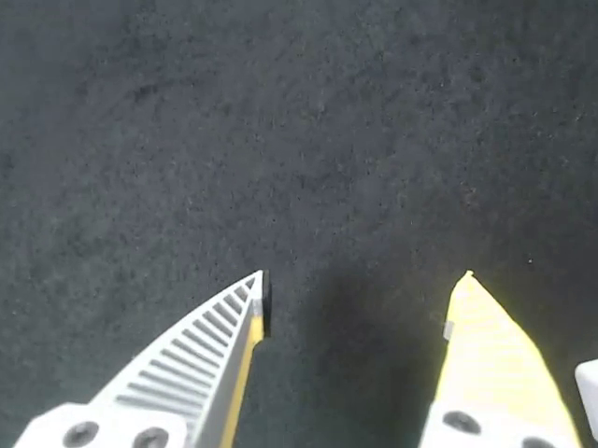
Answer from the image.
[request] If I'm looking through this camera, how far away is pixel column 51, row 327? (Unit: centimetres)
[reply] 16.2 centimetres
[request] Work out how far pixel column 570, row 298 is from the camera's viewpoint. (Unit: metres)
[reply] 0.158 metres
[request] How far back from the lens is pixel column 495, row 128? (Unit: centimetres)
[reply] 16.2 centimetres
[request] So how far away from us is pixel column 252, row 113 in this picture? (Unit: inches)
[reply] 6.5 inches
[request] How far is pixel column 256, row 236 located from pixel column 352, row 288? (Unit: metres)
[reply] 0.041 metres
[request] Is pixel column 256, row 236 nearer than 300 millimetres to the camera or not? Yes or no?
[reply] yes
